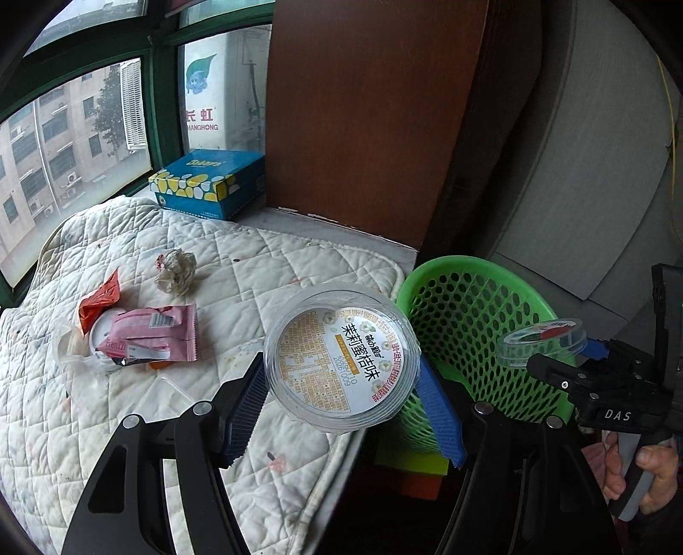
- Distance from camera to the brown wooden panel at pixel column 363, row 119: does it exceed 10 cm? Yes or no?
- Yes
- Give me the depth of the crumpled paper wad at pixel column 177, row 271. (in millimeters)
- Roughly 297 mm from the viewpoint.
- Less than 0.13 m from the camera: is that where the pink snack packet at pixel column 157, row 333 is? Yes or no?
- No
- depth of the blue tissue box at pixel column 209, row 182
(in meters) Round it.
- I'd say 0.37 m.
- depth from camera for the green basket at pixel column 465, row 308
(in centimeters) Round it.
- It's about 39 cm away.
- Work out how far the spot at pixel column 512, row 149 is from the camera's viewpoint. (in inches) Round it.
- The camera is 19 in from the spot at pixel column 512, row 149.
